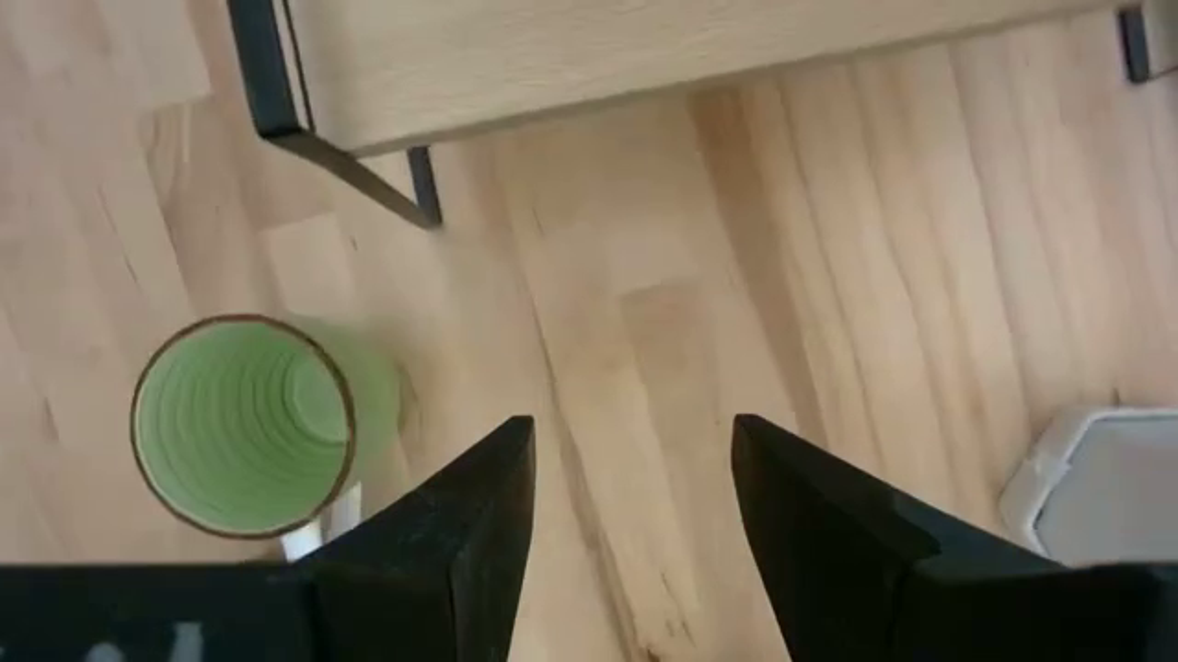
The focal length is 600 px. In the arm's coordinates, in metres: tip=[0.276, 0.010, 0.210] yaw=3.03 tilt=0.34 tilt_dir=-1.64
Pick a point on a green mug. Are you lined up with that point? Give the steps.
Green mug: at (227, 449)
Going straight down, the gripper lands at: (608, 357)
Gap right in the image ≈ -0.160 m
Gap up in the image ≈ -0.033 m
Image right, in the arm's axes = (cos(yaw), sin(yaw)) = (cos(3.03), sin(3.03)) = (-0.994, 0.111)
Image up, in the arm's axes = (-sin(yaw), cos(yaw)) = (-0.111, -0.994)
Move = gap right · image right + gap up · image up = -0.160 · (-0.994, 0.111) + (-0.033) · (-0.111, -0.994) = (0.163, 0.015) m
Goal = tip + move = (0.276, 0.010) + (0.163, 0.015) = (0.439, 0.025) m
Length of the move = √(0.163² + 0.015²) = 0.164 m
Lined up (within 0.02 m)? 0.164 ≥ 0.02, so no
